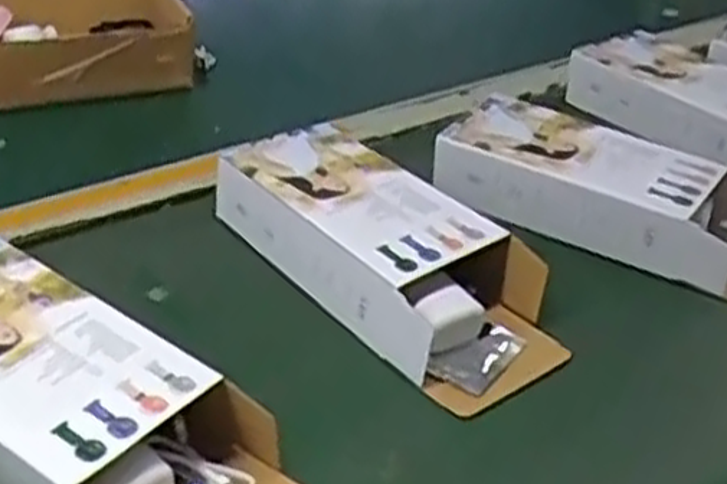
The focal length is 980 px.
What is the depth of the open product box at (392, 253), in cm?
63.6
